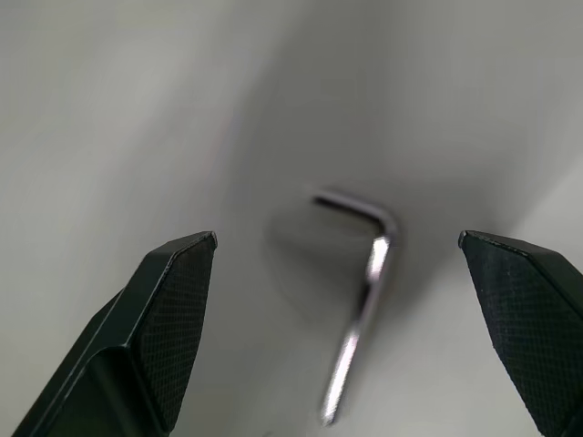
- Checking: how far is point [353, 242] from my camera right now in cm? Reply in plain English.
- As far as I can tell, point [353, 242] is 11.0 cm from the camera.
- Are the camera and the loose hex key at [361, 320] more than 20 cm apart?
- No.
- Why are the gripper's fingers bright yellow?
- They aren't yellow; they're dark, nearly black.
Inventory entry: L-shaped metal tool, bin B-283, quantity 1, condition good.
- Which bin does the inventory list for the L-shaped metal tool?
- Bin B-283
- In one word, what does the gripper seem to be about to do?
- Grasping
- In the actual world, the loose hex key at [361, 320] is how far from point [530, 405] in cm? Reply in plain English.
- The loose hex key at [361, 320] and point [530, 405] sit about 4.7 cm from each other.
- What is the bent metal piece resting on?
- It is lying on a plain grey-white surface.
